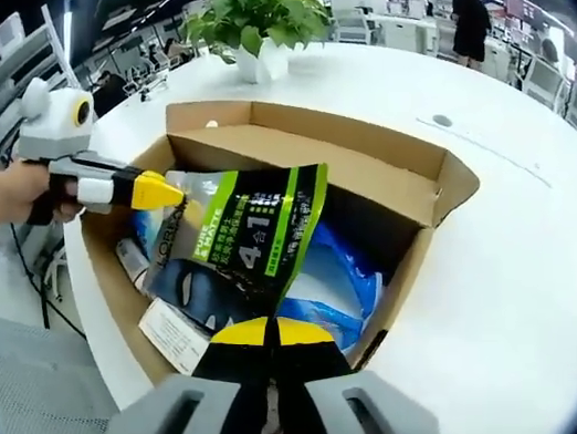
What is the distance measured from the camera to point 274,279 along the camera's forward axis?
12.9 centimetres

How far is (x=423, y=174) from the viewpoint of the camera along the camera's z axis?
0.231m

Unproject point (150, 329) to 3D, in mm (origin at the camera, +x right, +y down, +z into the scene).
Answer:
(-91, 76, 124)

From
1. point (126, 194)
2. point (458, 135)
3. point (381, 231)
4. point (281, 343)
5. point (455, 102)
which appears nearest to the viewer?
point (281, 343)

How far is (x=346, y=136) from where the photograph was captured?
0.275 metres

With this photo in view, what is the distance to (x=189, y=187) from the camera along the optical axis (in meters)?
0.190

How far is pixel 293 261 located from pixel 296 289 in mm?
32

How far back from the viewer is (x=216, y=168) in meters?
0.223

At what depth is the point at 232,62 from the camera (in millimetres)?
598

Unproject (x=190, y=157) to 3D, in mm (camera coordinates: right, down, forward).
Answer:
(-113, -69, 247)

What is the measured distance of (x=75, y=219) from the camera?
34.6 cm

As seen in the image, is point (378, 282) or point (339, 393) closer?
point (339, 393)

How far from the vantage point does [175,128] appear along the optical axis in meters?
0.259

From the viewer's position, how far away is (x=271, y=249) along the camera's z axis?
13.6 centimetres

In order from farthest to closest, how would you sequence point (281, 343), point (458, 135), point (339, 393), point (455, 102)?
point (455, 102), point (458, 135), point (281, 343), point (339, 393)

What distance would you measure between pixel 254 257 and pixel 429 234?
0.337 ft

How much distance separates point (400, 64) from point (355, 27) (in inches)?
104.46

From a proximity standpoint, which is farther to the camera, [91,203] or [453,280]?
[453,280]

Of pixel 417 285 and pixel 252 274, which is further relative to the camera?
pixel 417 285

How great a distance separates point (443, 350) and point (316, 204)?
15.9 cm

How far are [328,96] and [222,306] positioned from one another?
0.436 meters

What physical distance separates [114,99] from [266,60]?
2980mm

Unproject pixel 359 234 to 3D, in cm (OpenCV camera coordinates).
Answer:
(4.8, 1.1, 15.0)
